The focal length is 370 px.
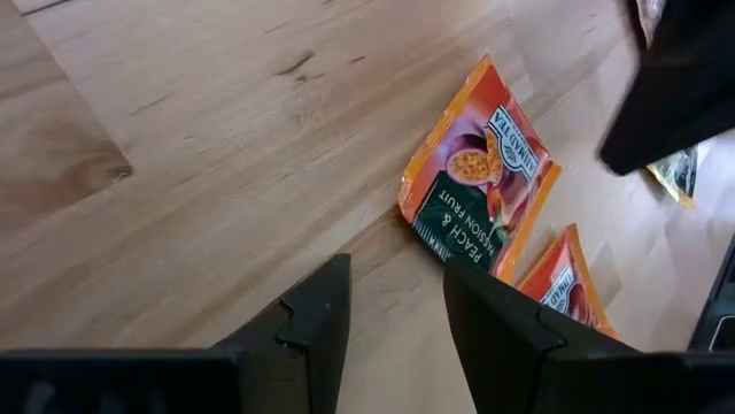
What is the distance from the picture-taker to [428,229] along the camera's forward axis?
12.2 centimetres

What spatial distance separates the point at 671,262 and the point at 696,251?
0.05 meters

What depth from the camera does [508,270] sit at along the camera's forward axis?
0.476 feet

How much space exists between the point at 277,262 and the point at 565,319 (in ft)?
0.22

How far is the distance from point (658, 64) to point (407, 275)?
11.2cm

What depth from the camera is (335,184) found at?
0.353ft

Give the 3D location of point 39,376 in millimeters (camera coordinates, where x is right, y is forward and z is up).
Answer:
(-31, 34, -15)

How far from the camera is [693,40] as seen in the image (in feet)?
0.39

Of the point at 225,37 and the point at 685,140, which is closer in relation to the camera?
the point at 225,37

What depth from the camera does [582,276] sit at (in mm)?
176

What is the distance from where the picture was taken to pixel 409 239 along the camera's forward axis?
123mm

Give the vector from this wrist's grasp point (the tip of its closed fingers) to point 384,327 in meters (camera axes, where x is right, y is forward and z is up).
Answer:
(-0.006, 0.007, -0.018)

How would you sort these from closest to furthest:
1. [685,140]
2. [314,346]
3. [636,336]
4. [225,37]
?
[314,346] → [225,37] → [685,140] → [636,336]

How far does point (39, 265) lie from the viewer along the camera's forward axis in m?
0.07

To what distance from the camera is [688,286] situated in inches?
10.54

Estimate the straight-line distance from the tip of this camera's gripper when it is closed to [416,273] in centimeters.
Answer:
1.6

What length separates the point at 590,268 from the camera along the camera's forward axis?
0.19 m

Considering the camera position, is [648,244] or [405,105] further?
[648,244]

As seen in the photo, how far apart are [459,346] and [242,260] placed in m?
0.06

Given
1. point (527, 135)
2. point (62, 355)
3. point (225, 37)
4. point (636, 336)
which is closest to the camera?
point (62, 355)

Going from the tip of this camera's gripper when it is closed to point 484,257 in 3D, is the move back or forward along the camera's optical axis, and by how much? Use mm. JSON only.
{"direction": "forward", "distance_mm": 27}

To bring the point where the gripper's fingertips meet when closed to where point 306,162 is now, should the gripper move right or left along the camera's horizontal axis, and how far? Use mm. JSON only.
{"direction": "left", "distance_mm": 28}

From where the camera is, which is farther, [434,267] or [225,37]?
[434,267]

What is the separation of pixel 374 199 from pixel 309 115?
0.03 metres

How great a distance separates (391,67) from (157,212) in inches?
3.13

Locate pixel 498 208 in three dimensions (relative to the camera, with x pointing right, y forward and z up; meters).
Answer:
(0.049, 0.141, 0.001)

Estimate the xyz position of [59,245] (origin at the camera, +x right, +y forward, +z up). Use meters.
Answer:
(-0.062, 0.073, -0.007)
